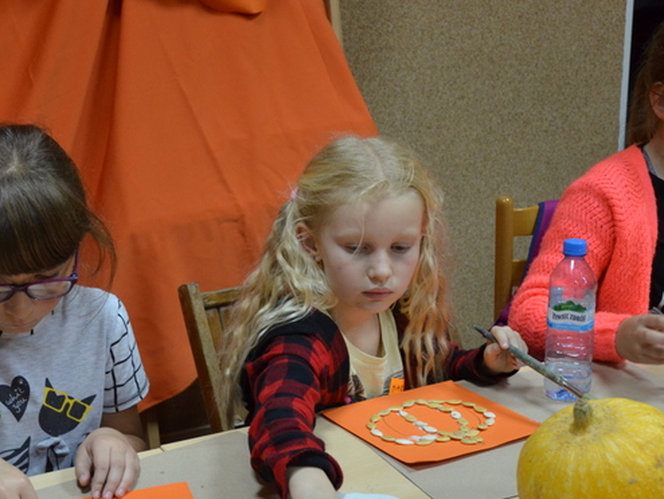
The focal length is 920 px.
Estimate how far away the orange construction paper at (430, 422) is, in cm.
126.5
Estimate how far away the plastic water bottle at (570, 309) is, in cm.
142.5
